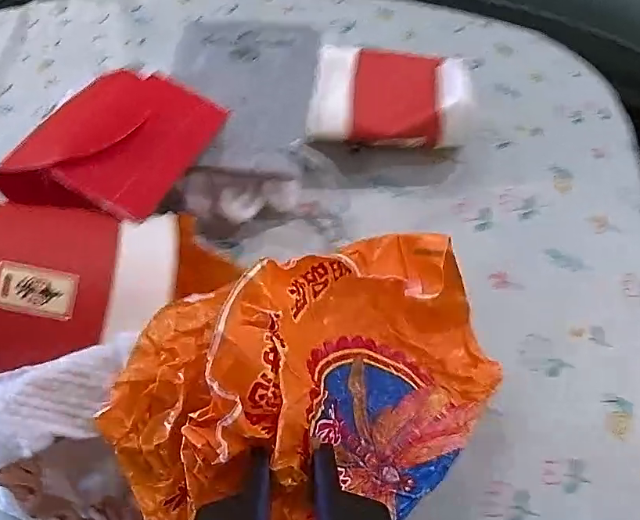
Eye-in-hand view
Depth estimate for pixel [304, 248], please. A rough figure will do. Answer in a sentence.
Answer:
It's roughly 9 in from the lens.
Depth estimate for pixel [589, 176], please. A rough figure will do. Tell me briefly.
Answer:
Roughly 10 in from the viewpoint.
Please tell me the depth of pixel [369, 130] as seen from the camera. A rough figure will do. Answer in a sentence.
Answer:
That's 9 in.
